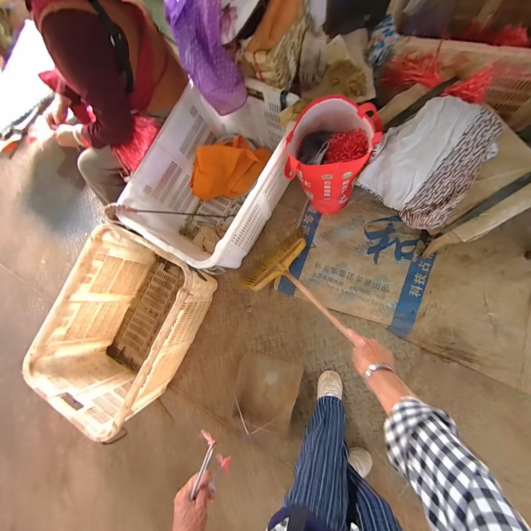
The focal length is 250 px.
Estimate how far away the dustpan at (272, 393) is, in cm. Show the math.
Endpoints: (268, 355), (250, 435)
Physical size ≈ 33.2 cm
Size in pixels = √((268 − 250)² + (435 − 355)²) = 82 px
Distance = focal length × physical size ÷ size in pixels = 250 × 33.2 ÷ 82 = 101.2 cm
